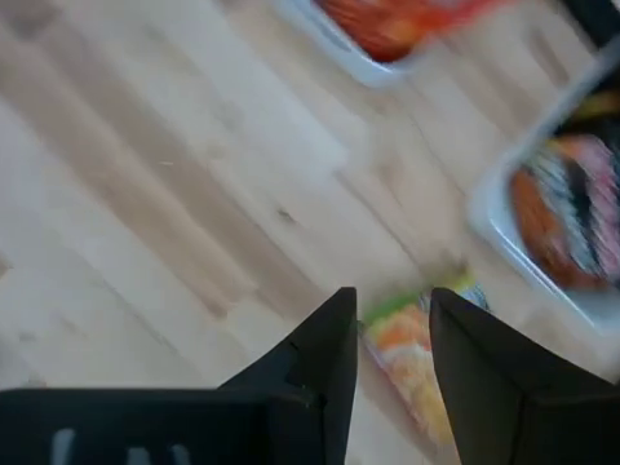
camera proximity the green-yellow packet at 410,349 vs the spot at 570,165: spot at 570,165
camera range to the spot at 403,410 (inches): 14.5
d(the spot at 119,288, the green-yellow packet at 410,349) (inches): 9.7
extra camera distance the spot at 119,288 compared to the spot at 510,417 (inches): 12.1
